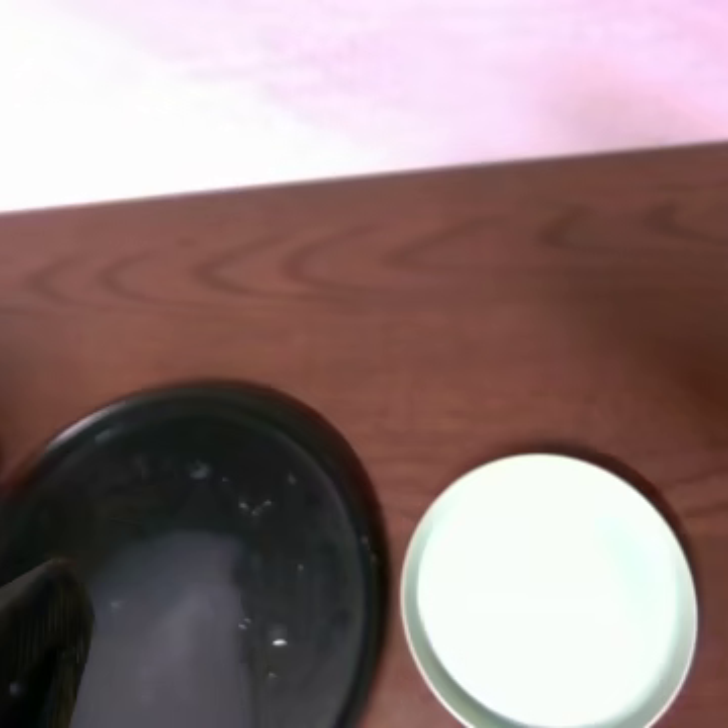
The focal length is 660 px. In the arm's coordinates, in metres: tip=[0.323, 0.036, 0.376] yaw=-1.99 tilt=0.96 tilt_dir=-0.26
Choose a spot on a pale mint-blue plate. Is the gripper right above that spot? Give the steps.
Pale mint-blue plate: pixel (549, 591)
Going straight down, the gripper lands at: (522, 701)
Offset right in the picture ≈ 0.023 m
Offset up in the picture ≈ 0.066 m
Picture right, in the arm's axes = (cos(yaw), sin(yaw)) = (cos(-1.99), sin(-1.99)) = (-0.407, -0.913)
Picture up, in the arm's axes = (-sin(yaw), cos(yaw)) = (0.913, -0.407)
Move = offset right · picture right + offset up · picture up = 0.023 · (-0.407, -0.913) + 0.066 · (0.913, -0.407) = (0.051, -0.048) m
Target = tip + move = (0.323, 0.036) + (0.051, -0.048) = (0.374, -0.012) m
Length of the move = √(0.051² + (-0.048)²) = 0.070 m
Lined up (within 0.02 m)? 0.070 ≥ 0.02, so no
